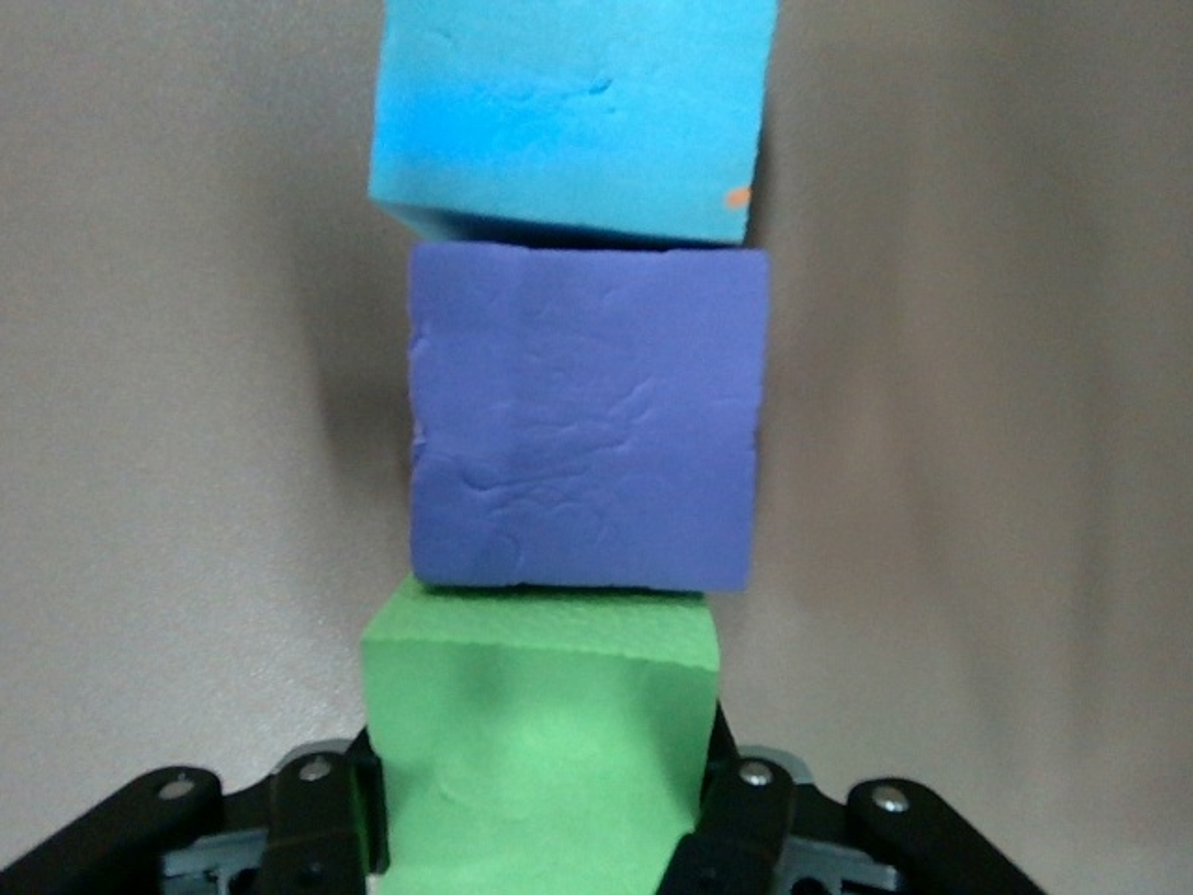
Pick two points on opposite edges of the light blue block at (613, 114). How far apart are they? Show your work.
True size ≈ 6.1 cm
Endpoints: (376, 102), (761, 123)
Size in pixels = √((761 - 376)² + (123 - 102)²) = 386 px
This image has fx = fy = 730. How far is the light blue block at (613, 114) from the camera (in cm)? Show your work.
Depth = focal length · true size / size in pixels = 730 · 6.1 / 386 = 11.5 cm
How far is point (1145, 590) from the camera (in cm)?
21.3
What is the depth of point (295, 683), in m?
0.182
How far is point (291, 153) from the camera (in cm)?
16.2
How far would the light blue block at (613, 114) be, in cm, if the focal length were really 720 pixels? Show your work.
Depth = focal length · true size / size in pixels = 720 · 6.1 / 386 = 11.4 cm
